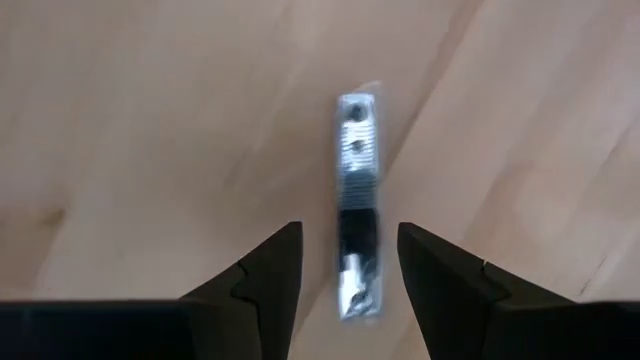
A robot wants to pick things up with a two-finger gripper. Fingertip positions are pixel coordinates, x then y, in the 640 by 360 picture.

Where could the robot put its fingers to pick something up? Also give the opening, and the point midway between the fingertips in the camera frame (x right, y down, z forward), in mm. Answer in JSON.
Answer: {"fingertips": [[304, 217], [399, 208]], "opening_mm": 37, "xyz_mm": [12, 11, 121]}

